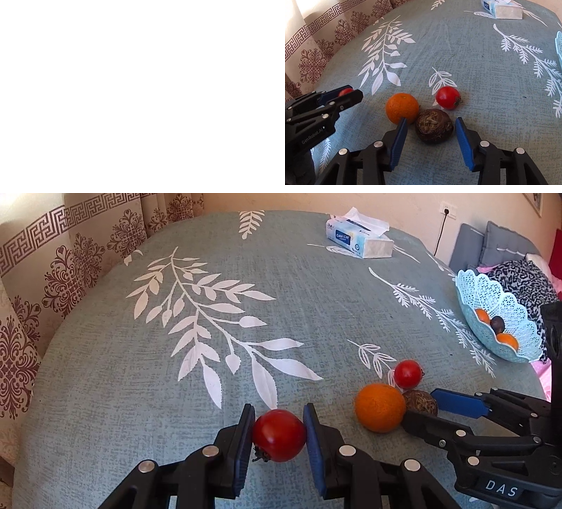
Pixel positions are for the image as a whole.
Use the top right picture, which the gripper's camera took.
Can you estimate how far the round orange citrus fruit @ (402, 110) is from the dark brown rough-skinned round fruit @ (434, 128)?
3.8cm.
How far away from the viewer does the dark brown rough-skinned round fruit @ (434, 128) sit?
11.2cm.
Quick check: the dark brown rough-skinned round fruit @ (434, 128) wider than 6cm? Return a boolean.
False
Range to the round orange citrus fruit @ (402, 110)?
12.5cm.
